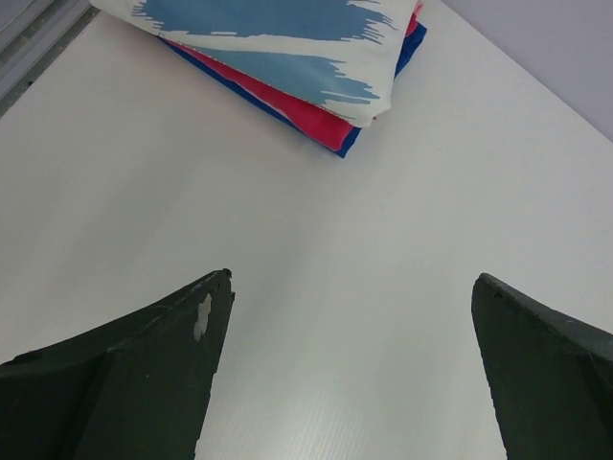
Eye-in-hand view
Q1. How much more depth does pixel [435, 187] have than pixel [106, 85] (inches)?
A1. Approx. 3.7 inches

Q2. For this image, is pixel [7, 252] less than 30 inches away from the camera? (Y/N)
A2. Y

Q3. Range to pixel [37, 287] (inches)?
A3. Approx. 12.3 inches

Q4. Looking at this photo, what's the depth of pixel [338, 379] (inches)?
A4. Approx. 14.4 inches

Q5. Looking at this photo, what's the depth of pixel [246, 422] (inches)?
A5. Approx. 13.2 inches

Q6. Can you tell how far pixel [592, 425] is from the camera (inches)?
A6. Approx. 2.7 inches

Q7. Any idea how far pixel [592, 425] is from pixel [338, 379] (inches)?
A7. Approx. 12.4 inches

